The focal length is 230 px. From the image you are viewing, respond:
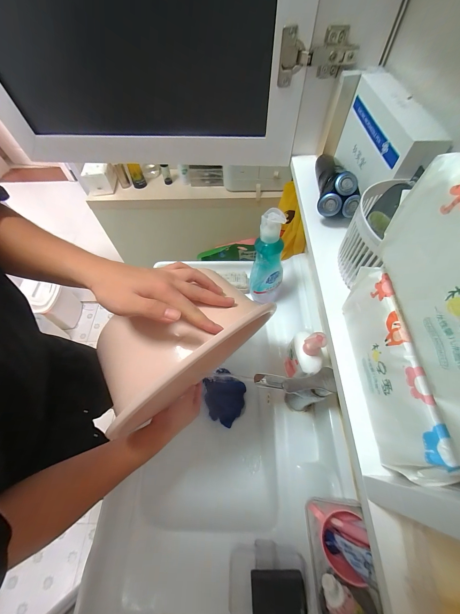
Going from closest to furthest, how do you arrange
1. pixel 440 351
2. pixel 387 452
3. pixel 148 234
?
1. pixel 440 351
2. pixel 387 452
3. pixel 148 234

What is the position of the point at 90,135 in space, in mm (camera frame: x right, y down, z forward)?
(-263, -322, 432)

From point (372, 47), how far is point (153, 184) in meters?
0.812

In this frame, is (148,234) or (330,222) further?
(148,234)

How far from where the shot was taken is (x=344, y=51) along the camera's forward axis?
1.030 feet

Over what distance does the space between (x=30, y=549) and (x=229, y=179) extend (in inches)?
40.08

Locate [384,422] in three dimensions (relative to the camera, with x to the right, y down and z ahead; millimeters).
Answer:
(124, 93, 185)

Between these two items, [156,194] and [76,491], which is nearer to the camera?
[76,491]

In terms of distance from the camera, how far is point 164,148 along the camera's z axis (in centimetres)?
44.0

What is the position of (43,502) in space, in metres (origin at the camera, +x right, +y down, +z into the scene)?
(-0.247, 0.258, 0.303)

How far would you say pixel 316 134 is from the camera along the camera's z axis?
0.416m

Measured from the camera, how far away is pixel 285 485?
49.0cm

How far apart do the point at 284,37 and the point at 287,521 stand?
784 mm

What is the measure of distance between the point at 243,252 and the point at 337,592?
759mm

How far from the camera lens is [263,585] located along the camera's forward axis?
0.375 m

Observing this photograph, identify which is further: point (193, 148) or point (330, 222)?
point (193, 148)

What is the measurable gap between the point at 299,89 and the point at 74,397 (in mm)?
731

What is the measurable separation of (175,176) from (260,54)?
764 mm

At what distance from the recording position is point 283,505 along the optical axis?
467 mm

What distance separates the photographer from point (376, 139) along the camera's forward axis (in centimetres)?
28.5

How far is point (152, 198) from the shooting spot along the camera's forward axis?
0.895 meters

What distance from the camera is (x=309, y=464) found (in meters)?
0.490

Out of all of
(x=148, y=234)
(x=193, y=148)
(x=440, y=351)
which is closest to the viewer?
(x=440, y=351)
